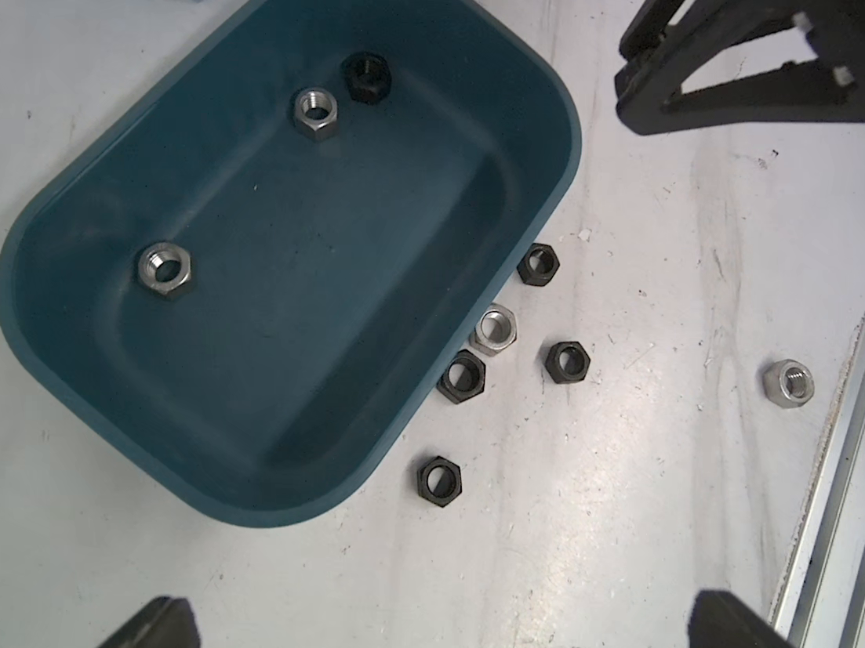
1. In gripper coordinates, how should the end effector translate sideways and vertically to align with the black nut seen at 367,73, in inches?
1.2 inches to the left; 2.6 inches up
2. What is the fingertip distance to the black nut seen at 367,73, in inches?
roughly 10.9 inches
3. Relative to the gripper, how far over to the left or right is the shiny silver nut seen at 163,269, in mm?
127 millimeters to the left
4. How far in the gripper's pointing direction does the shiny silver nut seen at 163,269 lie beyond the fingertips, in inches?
roughly 7.1 inches
